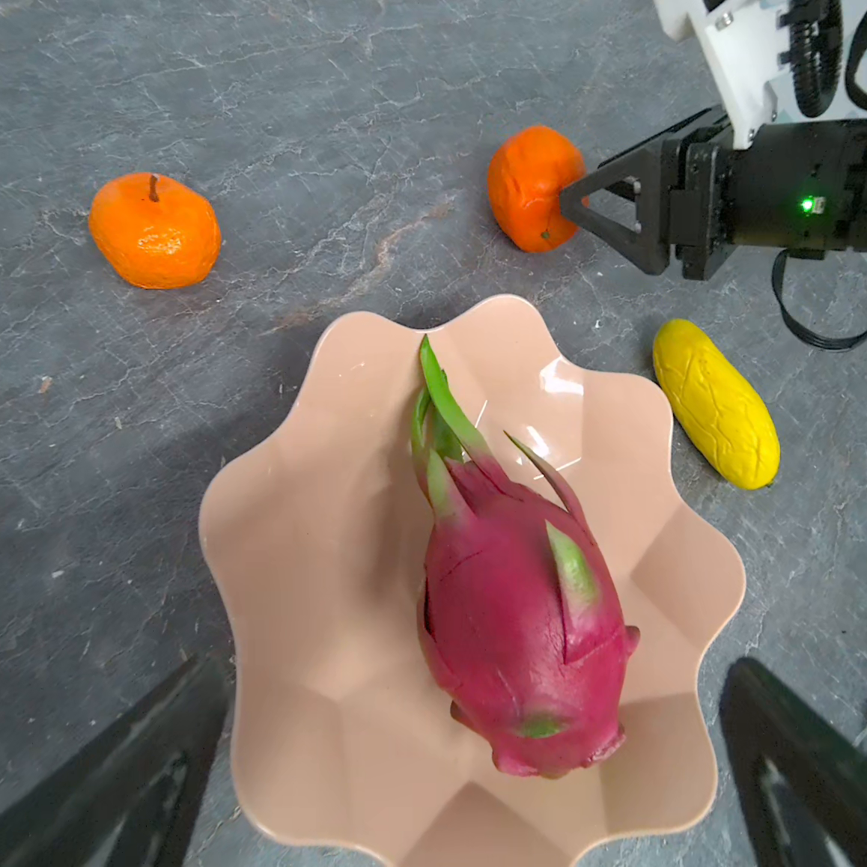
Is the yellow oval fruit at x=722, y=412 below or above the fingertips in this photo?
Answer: above
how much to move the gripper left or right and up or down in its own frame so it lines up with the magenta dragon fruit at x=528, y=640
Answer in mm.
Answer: right: 25 mm, down: 69 mm
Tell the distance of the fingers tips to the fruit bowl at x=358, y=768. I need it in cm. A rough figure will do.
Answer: about 14 cm
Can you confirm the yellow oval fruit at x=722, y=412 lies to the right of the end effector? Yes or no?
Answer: yes
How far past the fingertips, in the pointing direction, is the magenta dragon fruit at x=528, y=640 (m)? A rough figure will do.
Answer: about 0.07 m
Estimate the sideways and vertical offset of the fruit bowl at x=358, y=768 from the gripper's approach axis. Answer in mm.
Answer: left: 41 mm, down: 122 mm
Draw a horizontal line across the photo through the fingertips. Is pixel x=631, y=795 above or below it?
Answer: below
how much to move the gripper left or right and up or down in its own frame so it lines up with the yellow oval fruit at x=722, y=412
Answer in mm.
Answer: right: 176 mm, down: 68 mm
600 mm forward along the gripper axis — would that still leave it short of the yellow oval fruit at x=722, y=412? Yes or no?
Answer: no
